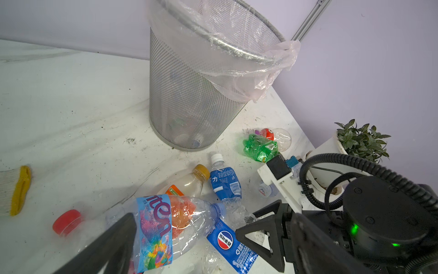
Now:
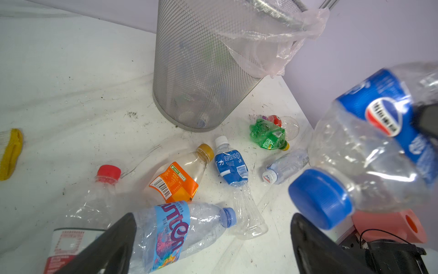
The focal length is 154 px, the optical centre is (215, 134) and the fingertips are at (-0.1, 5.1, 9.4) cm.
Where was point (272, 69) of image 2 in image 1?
[254, 96]
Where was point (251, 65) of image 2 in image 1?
[234, 94]
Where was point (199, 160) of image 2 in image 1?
[196, 180]
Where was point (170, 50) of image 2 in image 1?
[161, 84]
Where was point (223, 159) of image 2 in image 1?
[217, 176]
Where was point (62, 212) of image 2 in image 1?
[68, 242]
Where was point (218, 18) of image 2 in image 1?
[200, 60]
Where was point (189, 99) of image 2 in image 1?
[182, 124]
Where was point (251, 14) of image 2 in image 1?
[229, 57]
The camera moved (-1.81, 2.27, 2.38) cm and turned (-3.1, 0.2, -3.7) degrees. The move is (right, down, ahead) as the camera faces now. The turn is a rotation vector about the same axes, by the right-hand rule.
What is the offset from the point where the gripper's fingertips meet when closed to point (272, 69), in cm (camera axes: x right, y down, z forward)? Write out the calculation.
Same point in image 1: (254, 96)
Lens distortion: small, but non-square pixels can throw off triangulation
Estimated depth ≈ 23.7 cm
Right of the camera ≈ 8.8 cm
Down from the camera ≈ -9.3 cm
From the fingertips = (right, down, depth) - fingertips = (8.8, -9.3, 23.7) - (-0.1, 5.1, 9.4) = (8.9, -14.4, 14.3) cm
Between the fingers? no
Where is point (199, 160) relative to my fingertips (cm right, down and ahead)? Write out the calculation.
Same point in image 1: (196, 180)
Lens distortion: small, but non-square pixels can throw off triangulation
Estimated depth ≈ 34.0 cm
Right of the camera ≈ -3.4 cm
Down from the camera ≈ 5.4 cm
From the fingertips = (right, down, depth) - fingertips = (-3.4, 5.4, 34.0) - (-0.1, 5.1, 9.4) = (-3.3, 0.3, 24.6) cm
Between the fingers? no
